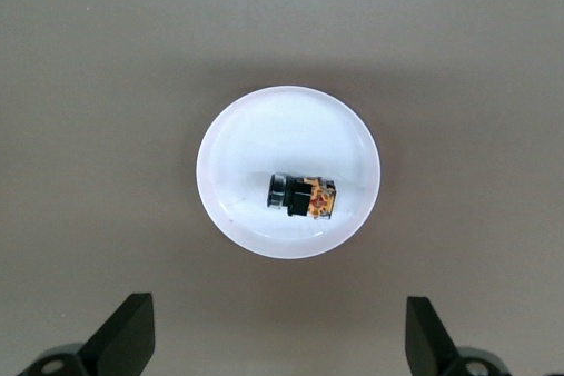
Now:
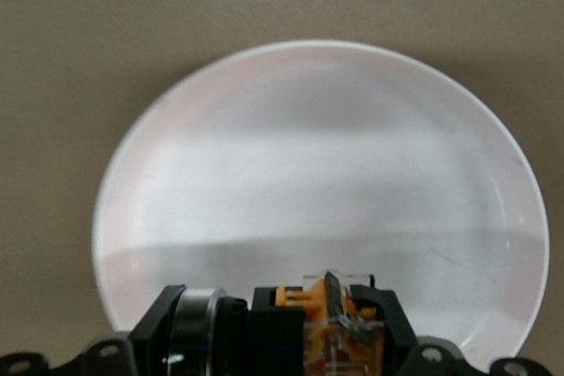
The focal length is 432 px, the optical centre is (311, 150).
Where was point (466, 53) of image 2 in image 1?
[355, 94]
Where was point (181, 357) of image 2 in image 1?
moved
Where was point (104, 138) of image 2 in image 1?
[202, 114]
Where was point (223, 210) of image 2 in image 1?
[250, 149]
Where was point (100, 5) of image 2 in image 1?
[209, 59]
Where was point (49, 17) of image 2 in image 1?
[186, 62]
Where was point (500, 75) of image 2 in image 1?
[368, 103]
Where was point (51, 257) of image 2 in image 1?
[169, 165]
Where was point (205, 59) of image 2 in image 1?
[250, 85]
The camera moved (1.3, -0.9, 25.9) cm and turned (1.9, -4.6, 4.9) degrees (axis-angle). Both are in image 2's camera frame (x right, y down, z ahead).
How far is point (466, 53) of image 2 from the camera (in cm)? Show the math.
Same point in image 1: (355, 94)
Lens distortion: small
Corrected for the turn = (355, 94) rotated by (-1.9, 4.6, -4.9) degrees = (386, 103)
Parallax in x = 386 - 466 = -80 px
Pixels from centre = 386 - 311 = 75 px
Depth = (focal length * move right - pixels from centre * move ahead) / parallax = (432 * 1.3 - 75 * 25.9) / (-80) = (561.6 - 1942.5) / (-80) = -1380.9 / (-80) = 17.3 cm
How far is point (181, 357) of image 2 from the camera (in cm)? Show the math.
Same point in image 1: it moved, so can't triangulate
Depth by eye ≈ 12.2 cm
